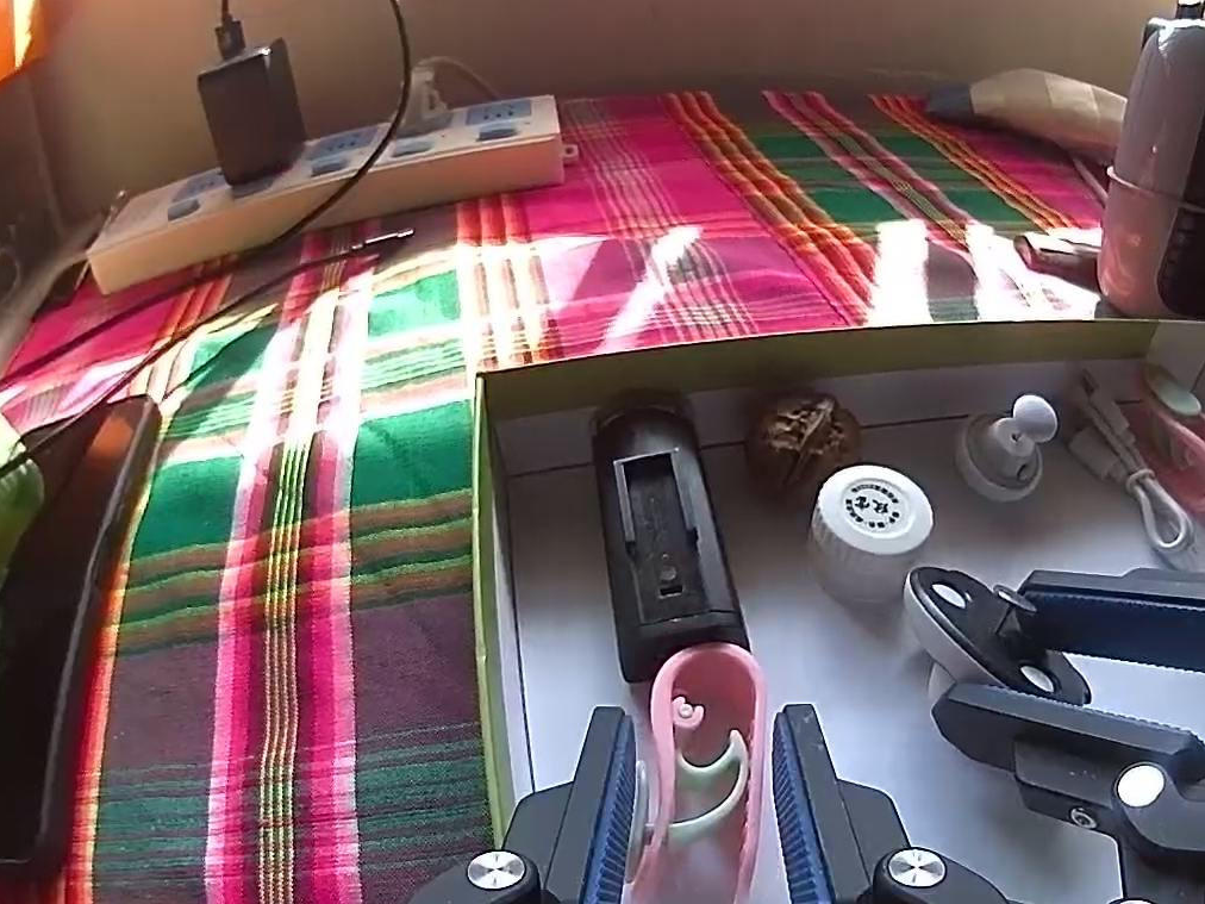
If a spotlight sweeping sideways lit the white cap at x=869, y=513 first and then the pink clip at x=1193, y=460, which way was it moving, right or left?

Right

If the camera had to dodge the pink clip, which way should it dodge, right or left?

Left

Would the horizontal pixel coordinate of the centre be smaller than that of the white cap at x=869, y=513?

Yes

